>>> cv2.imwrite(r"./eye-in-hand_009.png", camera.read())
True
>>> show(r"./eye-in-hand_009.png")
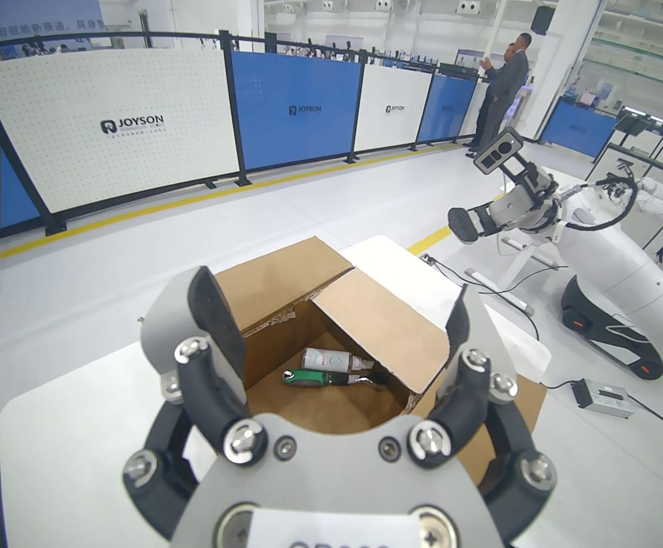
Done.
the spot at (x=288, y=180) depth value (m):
2.69
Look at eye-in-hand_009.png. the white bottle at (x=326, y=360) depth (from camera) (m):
0.47
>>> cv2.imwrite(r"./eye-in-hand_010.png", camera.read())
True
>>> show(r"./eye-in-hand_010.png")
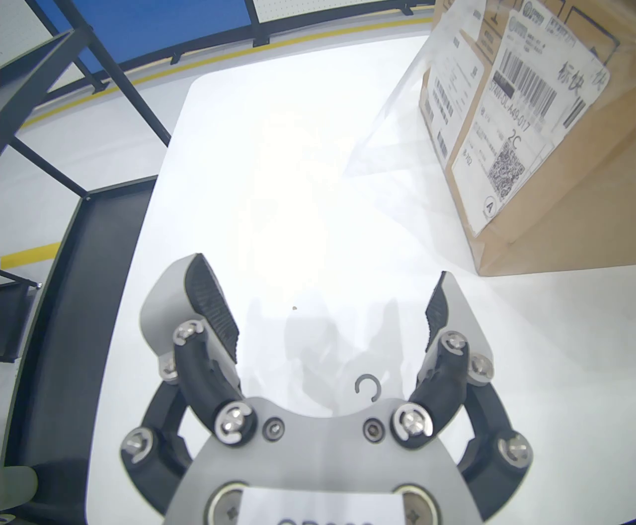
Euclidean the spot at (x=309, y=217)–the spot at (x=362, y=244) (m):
0.06
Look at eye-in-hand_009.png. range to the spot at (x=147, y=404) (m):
0.41
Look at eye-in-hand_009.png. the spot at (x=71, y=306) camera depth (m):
1.24
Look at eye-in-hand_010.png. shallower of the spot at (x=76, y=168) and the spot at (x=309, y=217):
spot at (x=309, y=217)
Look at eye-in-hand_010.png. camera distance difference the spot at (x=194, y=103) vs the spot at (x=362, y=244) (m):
0.14
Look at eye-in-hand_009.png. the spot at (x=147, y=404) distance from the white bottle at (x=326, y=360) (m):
0.32
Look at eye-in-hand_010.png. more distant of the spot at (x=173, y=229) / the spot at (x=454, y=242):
spot at (x=173, y=229)
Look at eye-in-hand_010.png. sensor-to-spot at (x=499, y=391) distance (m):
0.15
